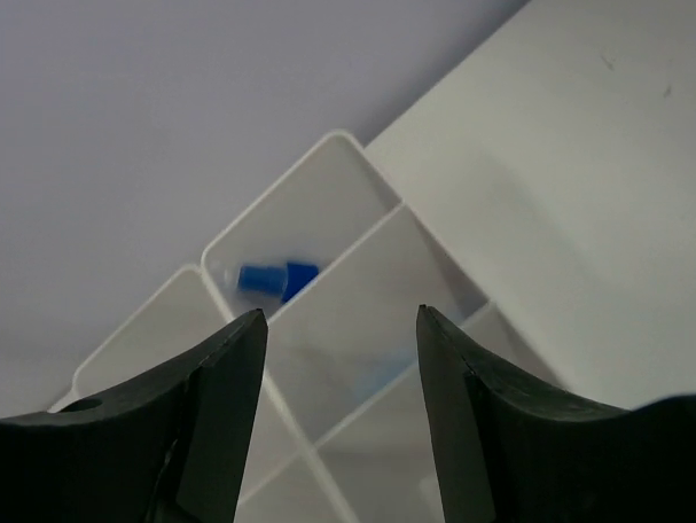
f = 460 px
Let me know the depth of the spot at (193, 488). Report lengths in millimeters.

85mm.

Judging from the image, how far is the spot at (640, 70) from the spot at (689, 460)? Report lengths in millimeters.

339mm.

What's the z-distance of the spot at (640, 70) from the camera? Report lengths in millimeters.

291mm.

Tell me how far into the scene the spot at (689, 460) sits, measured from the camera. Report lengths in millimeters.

33mm.

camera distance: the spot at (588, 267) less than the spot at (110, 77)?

Yes.

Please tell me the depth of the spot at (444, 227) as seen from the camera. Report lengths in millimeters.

323mm.

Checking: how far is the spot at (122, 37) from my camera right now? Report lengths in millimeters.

337mm.

